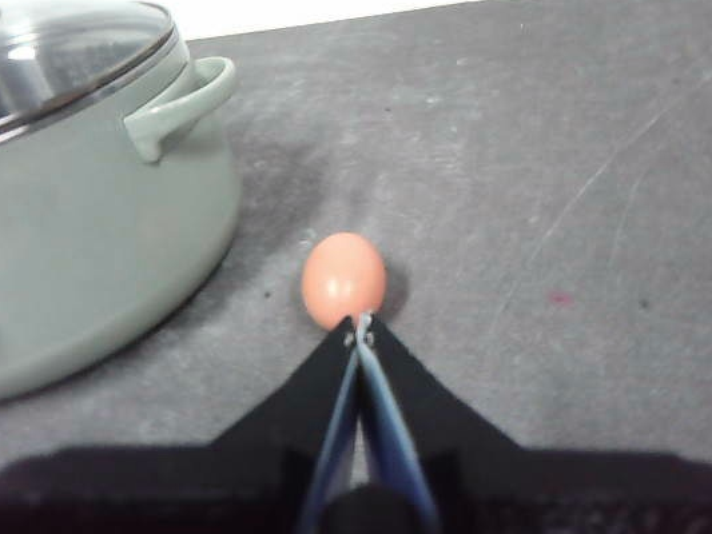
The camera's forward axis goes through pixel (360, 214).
<question>Could you work out the 3D offset from the gripper's fingertips to the egg? Three numbers please, in cm, along the camera axes: x right, y down, z forward.</question>
<answer>(-0.7, 0.6, 15.6)</answer>
